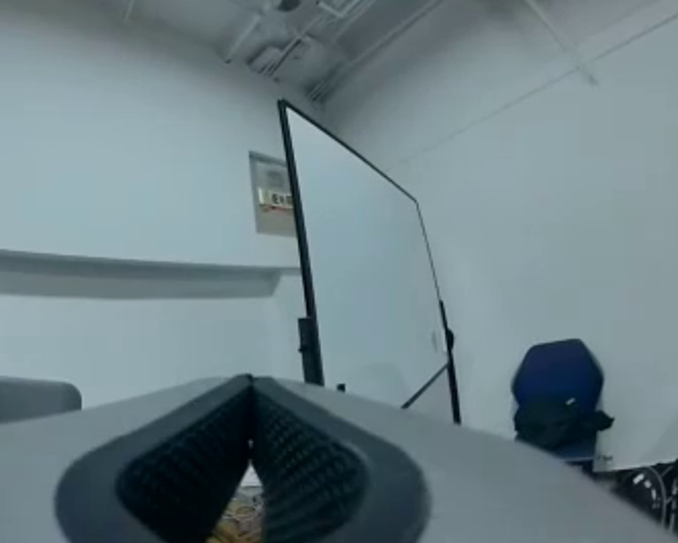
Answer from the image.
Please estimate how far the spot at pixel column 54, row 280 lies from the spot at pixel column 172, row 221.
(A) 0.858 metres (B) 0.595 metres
(B) 0.595 metres
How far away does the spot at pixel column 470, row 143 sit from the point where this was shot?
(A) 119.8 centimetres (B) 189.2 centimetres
(B) 189.2 centimetres
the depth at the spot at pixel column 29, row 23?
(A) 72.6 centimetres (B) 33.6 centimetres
(A) 72.6 centimetres
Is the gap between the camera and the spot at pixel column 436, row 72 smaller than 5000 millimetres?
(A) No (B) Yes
(B) Yes
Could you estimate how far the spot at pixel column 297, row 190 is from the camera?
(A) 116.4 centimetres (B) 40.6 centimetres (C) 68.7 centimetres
(C) 68.7 centimetres
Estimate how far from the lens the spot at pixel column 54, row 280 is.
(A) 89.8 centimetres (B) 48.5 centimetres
(A) 89.8 centimetres
